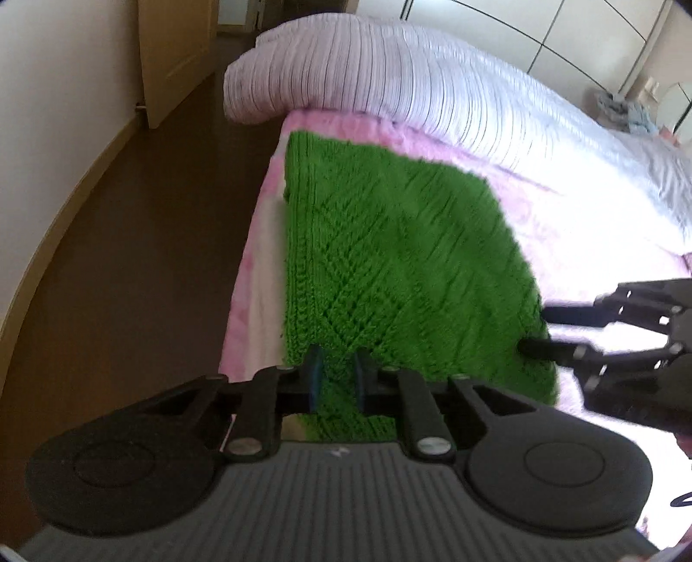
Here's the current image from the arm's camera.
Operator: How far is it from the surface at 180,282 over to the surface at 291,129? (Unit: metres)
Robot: ~0.566 m
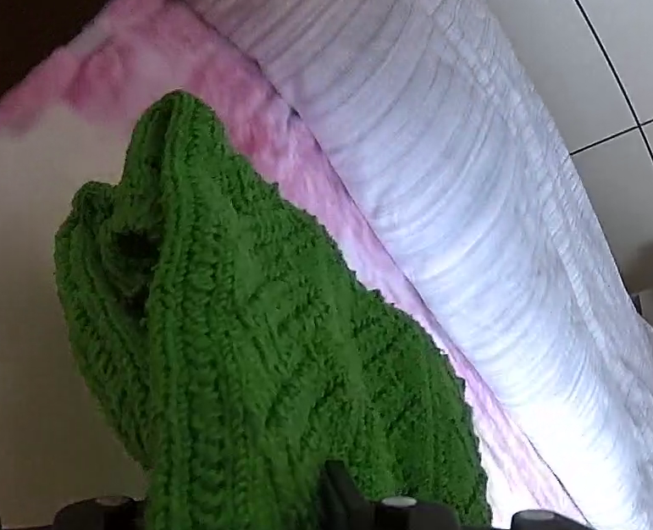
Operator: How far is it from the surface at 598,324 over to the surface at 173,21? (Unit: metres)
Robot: ~0.788 m
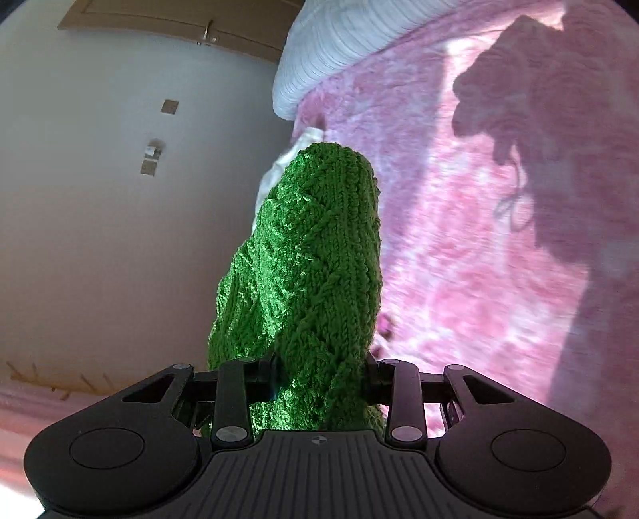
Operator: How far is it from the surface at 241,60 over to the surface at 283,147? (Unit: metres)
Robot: ~0.667 m
